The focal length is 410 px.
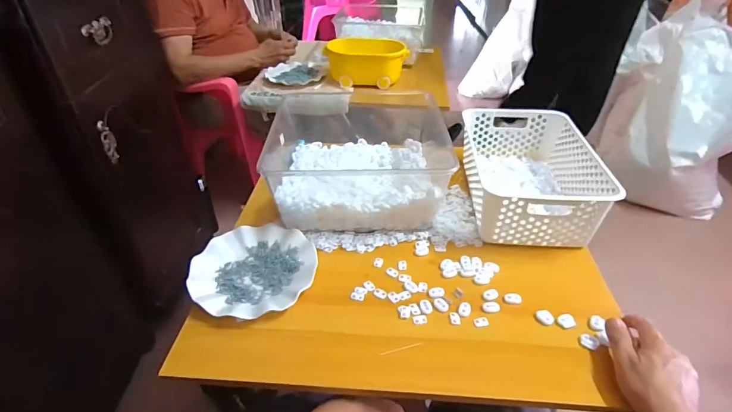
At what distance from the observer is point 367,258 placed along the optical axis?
0.647 m

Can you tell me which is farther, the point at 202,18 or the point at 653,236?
the point at 653,236

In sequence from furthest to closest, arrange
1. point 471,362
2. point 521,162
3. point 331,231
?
point 521,162, point 331,231, point 471,362

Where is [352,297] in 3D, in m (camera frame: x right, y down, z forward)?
(-0.019, 0.132, 0.581)

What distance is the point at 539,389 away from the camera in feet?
1.638

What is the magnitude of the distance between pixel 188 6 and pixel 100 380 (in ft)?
3.468

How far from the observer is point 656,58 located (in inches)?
62.94

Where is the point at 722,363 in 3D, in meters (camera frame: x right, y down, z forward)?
(0.984, 0.435, 1.119)

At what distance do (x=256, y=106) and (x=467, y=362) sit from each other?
0.944 meters

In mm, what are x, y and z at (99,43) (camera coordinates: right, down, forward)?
(-520, -317, 791)

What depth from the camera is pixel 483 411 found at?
566 mm

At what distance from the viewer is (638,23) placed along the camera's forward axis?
2014 millimetres

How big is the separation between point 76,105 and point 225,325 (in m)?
0.507

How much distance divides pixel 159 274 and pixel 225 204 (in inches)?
20.51

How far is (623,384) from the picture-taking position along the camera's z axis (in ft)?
1.489

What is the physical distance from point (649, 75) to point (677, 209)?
0.539m

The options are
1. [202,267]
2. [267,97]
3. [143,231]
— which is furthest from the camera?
[267,97]

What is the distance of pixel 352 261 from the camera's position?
0.642 m

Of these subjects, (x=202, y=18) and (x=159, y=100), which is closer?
(x=159, y=100)

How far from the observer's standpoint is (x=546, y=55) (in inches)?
51.33

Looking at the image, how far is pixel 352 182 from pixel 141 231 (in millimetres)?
553

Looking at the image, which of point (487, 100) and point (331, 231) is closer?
point (331, 231)

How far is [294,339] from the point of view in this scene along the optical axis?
21.51 inches
